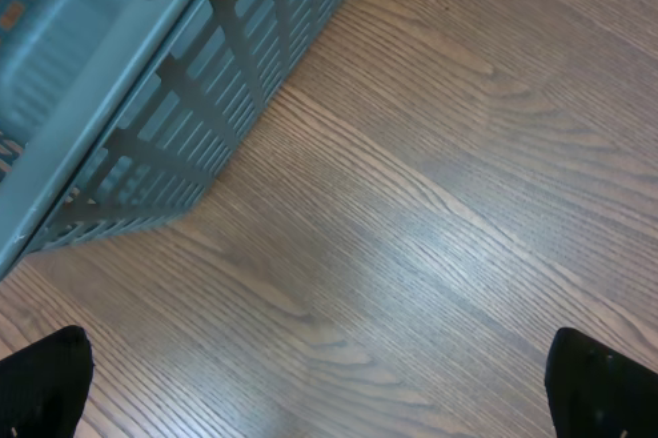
Query: By how much should the gripper move forward to bring its tips level with the gray basket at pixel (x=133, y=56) in inches? Tell me briefly.
Result: Close to 2.9 inches.
Query: How much should the hand move in the plane at right angles to the fingers to point right at the gray basket in inches? Answer in a sentence.
Result: I'd say 2.2 inches left and 2.1 inches up.
